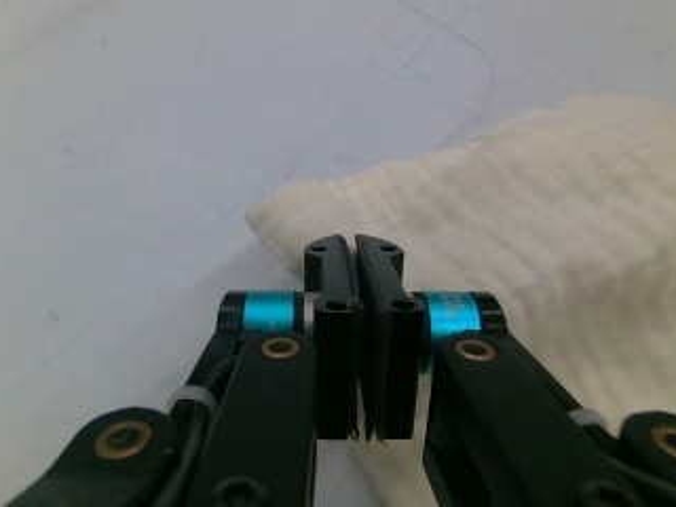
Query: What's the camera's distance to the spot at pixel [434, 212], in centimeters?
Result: 14.0cm, roughly.
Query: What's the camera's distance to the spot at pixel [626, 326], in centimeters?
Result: 11.5cm, roughly.
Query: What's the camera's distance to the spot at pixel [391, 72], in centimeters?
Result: 19.2cm, roughly.
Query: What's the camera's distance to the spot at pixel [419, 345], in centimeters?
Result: 8.0cm, roughly.
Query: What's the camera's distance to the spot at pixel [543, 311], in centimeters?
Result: 11.1cm, roughly.
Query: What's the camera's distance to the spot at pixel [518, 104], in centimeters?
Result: 18.3cm, roughly.
